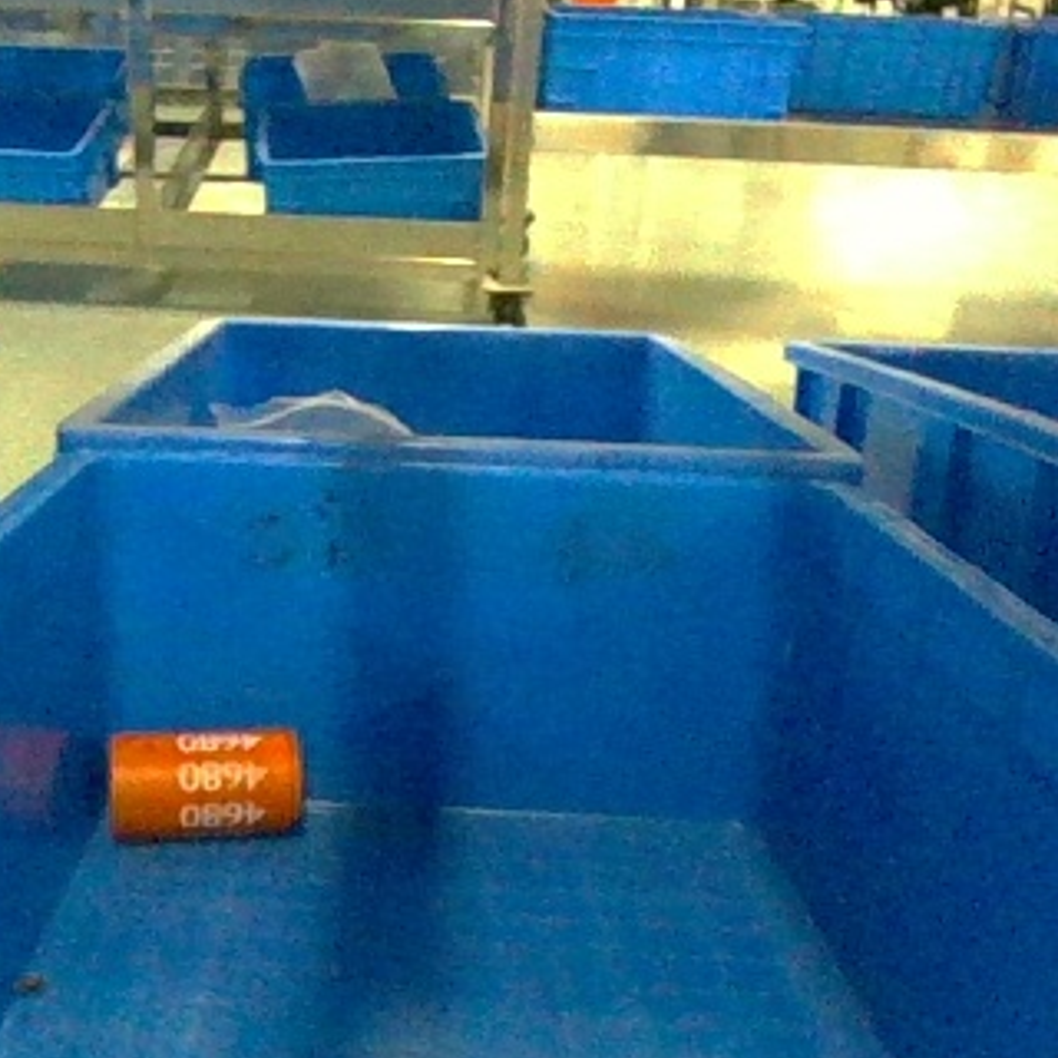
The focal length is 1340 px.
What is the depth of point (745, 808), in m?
0.592
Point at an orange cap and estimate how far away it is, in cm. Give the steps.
Pixel: (206, 781)
Endpoints: (110, 788), (302, 783)
Size in the image = sqrt((302 - 110)^2 + (788 - 783)^2) = 192 px
Physical size ≈ 7.9 cm
Depth = focal length * physical size / size in the image = 1340 * 7.9 / 192 = 55.1 cm
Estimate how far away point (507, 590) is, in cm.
56.4
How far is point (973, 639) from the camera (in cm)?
39.1
